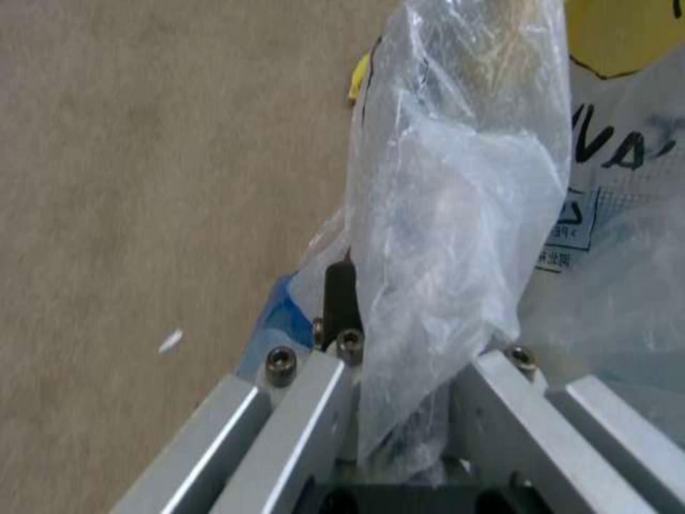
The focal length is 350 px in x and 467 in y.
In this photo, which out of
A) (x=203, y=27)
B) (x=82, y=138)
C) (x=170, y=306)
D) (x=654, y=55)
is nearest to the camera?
(x=654, y=55)

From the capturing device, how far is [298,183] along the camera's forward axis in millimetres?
510

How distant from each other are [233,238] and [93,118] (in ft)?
0.857

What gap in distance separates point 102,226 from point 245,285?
19.9 centimetres

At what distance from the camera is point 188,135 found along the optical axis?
514 mm

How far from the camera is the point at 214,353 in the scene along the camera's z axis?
0.414 metres

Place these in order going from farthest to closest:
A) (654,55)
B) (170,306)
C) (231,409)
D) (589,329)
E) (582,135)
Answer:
(170,306), (589,329), (582,135), (654,55), (231,409)

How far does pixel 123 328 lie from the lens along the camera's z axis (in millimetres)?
413

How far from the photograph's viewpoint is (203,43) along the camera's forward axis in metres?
0.578

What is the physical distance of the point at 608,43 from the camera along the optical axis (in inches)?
5.62

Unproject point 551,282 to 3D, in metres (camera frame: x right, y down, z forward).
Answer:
(0.134, 0.011, 0.220)

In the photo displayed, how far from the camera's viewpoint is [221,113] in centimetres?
53.4

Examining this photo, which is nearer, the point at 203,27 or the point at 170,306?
the point at 170,306

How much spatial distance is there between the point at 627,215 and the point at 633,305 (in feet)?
0.127

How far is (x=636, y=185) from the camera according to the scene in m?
0.178

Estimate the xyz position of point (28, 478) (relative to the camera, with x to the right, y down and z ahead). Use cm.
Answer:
(-32.4, 17.0, 35.5)

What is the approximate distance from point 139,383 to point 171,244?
13.5 centimetres

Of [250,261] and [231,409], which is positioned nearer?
[231,409]

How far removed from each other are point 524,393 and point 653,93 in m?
0.142

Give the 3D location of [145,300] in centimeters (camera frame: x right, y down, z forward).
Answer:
(-24.2, 3.8, 42.5)

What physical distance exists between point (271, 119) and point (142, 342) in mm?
301

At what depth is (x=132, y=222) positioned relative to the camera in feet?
1.504

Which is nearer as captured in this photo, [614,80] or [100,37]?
[614,80]
